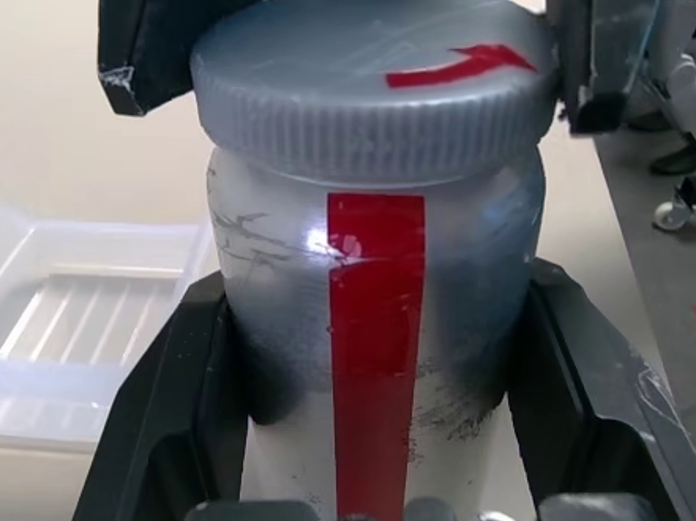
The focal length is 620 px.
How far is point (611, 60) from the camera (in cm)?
7.1
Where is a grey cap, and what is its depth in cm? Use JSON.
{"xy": [373, 79], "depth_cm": 7.2}
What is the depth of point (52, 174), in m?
0.351
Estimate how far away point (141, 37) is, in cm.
8.5
